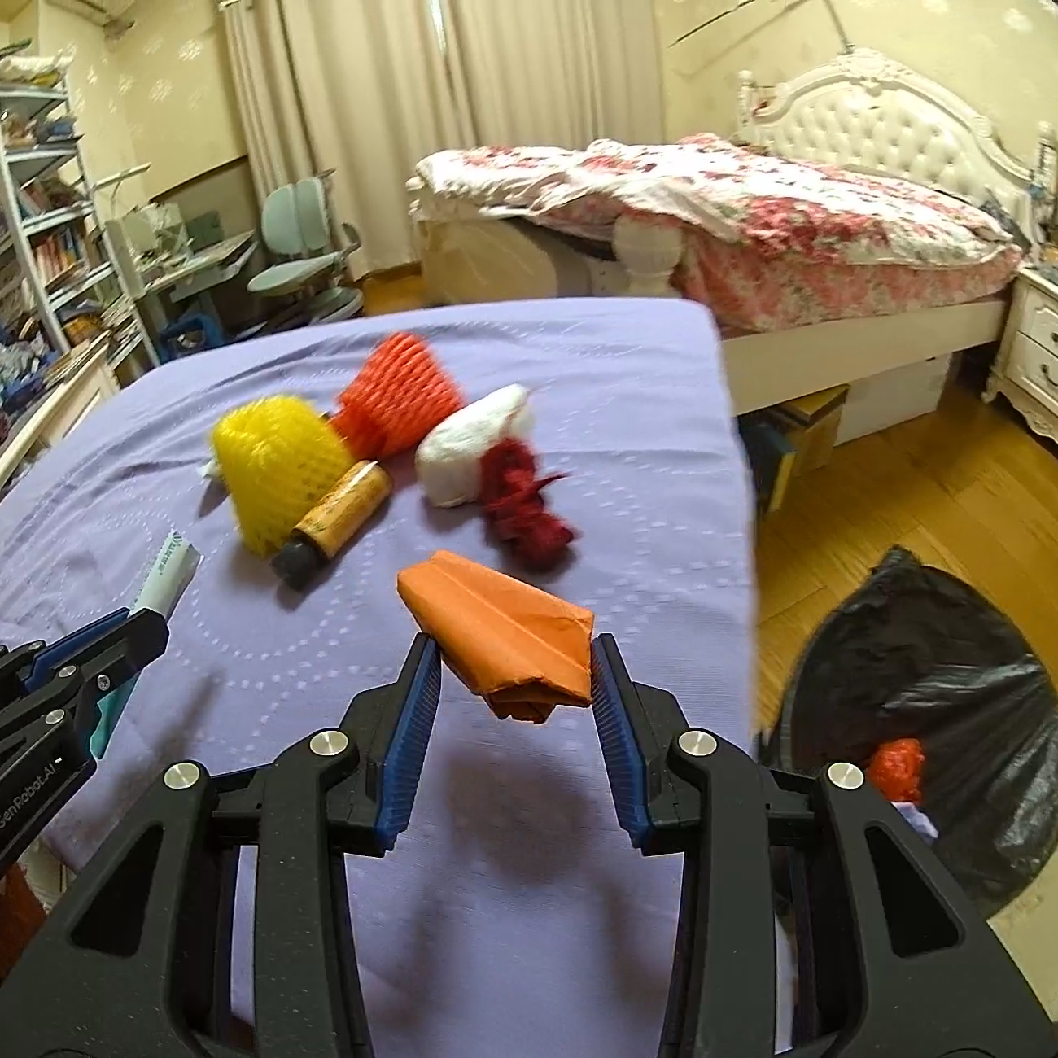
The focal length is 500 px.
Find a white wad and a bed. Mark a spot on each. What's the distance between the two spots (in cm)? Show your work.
White wad: at (470, 456), depth ~ 22.4 cm
Bed: at (759, 212), depth ~ 59.3 cm
Gap in the image plane ~ 59.8 cm
Depth gap = 59.3 - 22.4 = 36.9 cm
Straight-line distance = sqrt(gap in the image plane**2 + depth gap**2) = sqrt(59.8**2 + 36.9**2) = 70.3 cm
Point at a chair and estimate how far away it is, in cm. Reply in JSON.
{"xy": [303, 260], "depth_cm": 205.8}
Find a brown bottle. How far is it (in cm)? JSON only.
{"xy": [332, 521], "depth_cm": 22.0}
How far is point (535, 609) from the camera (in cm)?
11.9
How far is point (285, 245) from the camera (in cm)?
202.3
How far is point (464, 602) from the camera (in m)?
0.119
